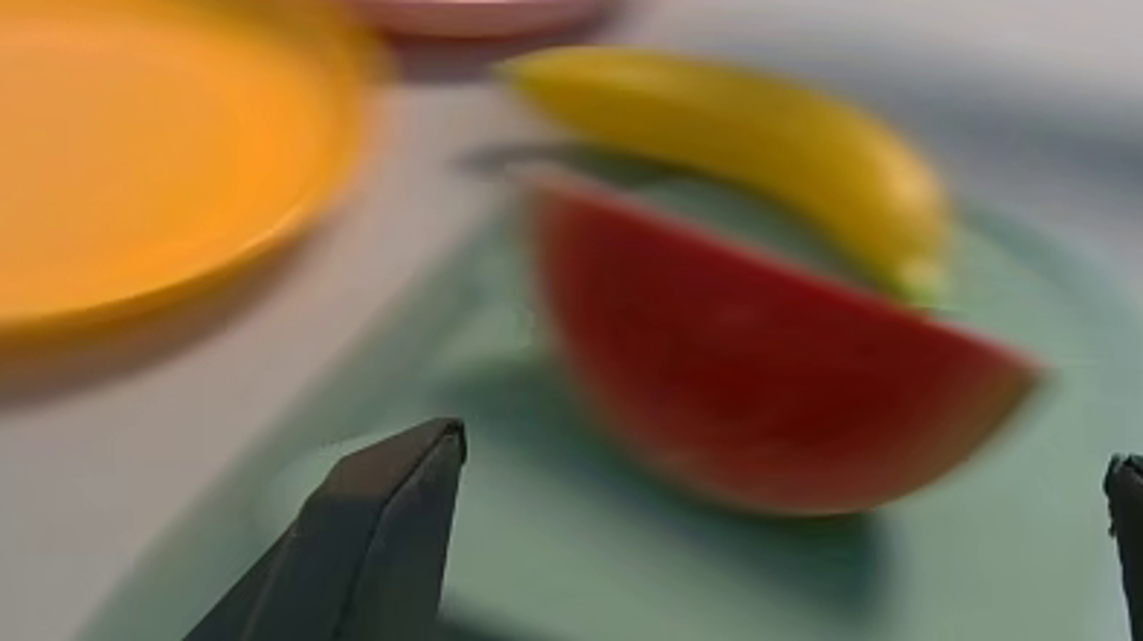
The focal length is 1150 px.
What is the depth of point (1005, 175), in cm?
41.5
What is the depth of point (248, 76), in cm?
38.1
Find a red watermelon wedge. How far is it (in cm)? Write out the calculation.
Location: (778, 387)
Endpoints: (547, 299), (960, 463)
Size in pixels = sqrt((960 - 547)**2 + (463 - 299)**2) = 444 px
Physical size ~ 10.1 cm
Depth = focal length * physical size / size in pixels = 1150 * 10.1 / 444 = 26.2 cm
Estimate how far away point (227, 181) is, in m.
0.35
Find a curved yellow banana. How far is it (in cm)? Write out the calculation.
Location: (770, 137)
Endpoints: (567, 46), (943, 234)
Size in pixels = sqrt((943 - 567)**2 + (234 - 46)**2) = 420 px
Physical size ~ 13.7 cm
Depth = focal length * physical size / size in pixels = 1150 * 13.7 / 420 = 37.5 cm
